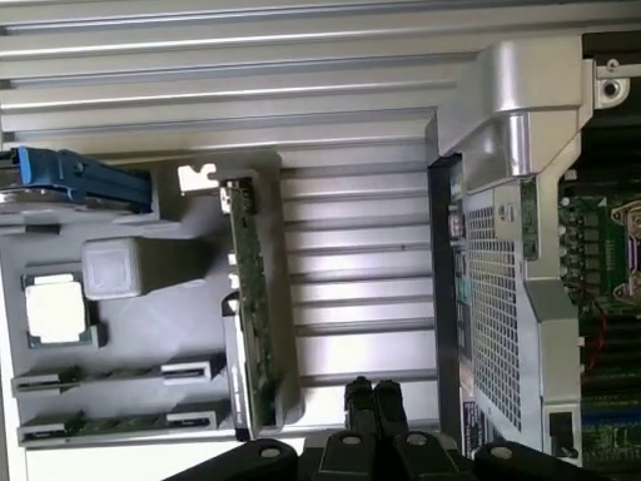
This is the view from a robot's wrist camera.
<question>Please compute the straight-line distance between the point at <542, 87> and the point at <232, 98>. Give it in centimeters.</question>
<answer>23.6 cm.</answer>
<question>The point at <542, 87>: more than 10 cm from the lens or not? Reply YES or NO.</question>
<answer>YES.</answer>
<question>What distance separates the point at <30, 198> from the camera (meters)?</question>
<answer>0.231 m.</answer>
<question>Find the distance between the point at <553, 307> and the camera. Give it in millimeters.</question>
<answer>206 mm.</answer>
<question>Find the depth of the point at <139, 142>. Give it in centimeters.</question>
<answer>37.8 cm.</answer>
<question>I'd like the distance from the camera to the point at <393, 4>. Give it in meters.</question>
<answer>0.368 m.</answer>
